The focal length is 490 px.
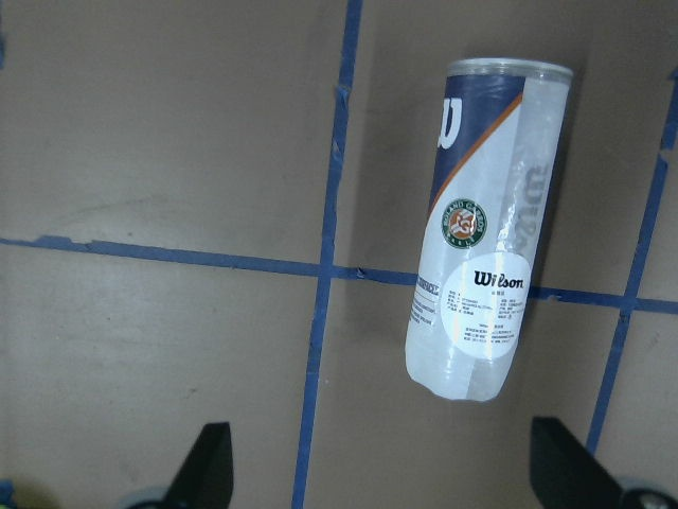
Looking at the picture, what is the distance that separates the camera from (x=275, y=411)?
39.8 cm

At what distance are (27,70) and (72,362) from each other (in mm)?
218

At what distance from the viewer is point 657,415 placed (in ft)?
1.334

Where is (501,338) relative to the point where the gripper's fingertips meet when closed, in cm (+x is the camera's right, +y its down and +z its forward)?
(8.9, -0.4, 15.4)

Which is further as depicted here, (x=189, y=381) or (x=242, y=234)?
(x=189, y=381)

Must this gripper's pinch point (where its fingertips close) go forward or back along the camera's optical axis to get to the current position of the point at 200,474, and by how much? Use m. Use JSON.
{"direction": "back", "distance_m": 0.043}

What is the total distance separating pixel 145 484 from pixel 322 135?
323 mm

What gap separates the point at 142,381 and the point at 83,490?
0.117 m

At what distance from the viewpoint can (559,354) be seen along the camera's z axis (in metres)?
0.393

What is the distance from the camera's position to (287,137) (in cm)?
35.1

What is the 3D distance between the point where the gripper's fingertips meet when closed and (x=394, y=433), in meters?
0.263

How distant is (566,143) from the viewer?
1.172 ft

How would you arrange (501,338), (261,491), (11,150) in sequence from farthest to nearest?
(261,491)
(11,150)
(501,338)

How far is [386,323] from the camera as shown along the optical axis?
1.261ft

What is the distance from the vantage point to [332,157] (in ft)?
1.166

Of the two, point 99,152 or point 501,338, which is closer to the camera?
point 501,338

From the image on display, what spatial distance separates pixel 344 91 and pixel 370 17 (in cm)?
5.2

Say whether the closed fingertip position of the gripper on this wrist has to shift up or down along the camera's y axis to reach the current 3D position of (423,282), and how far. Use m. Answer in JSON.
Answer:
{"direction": "up", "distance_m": 0.039}

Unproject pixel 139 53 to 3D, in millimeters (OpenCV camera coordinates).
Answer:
(-142, -136, 337)

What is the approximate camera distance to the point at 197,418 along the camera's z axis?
1.306 feet

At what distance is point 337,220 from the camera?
0.365m

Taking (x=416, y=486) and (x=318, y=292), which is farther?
(x=416, y=486)

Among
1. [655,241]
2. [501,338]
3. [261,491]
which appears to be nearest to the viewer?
[501,338]

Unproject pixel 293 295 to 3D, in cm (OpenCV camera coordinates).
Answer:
(-4.0, 3.4, 37.7)

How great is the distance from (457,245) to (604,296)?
0.525ft

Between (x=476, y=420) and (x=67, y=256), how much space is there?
1.138ft

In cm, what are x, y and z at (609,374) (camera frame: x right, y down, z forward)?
(21.5, 10.1, 39.8)
